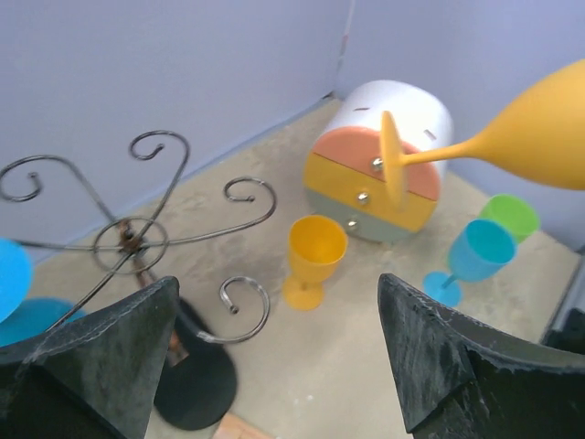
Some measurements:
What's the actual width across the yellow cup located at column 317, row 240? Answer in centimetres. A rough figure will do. Around 7cm.
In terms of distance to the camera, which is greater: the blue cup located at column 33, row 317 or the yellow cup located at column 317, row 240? The yellow cup.
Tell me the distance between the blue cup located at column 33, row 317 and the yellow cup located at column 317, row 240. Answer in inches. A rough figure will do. Around 14in.
